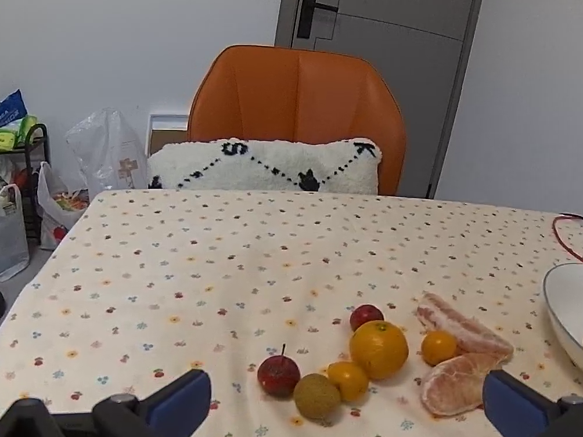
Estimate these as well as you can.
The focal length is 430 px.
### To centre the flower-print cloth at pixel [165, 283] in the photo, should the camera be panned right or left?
left

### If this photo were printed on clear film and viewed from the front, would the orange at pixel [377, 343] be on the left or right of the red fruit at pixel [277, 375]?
right

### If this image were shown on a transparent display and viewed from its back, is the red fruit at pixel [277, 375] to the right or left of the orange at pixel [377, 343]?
right

